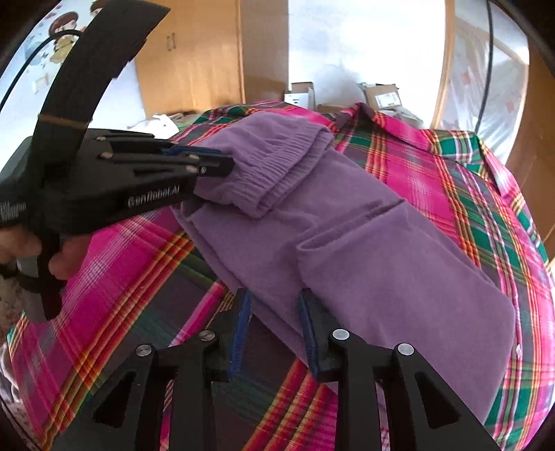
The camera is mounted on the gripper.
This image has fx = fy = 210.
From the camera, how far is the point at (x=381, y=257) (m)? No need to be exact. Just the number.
0.15
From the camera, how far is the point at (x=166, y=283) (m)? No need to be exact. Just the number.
0.16
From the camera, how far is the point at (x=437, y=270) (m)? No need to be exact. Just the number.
0.14
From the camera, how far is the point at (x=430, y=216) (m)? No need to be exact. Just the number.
0.19
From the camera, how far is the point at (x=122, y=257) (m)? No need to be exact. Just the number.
0.18
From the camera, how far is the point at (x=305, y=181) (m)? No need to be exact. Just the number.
0.22
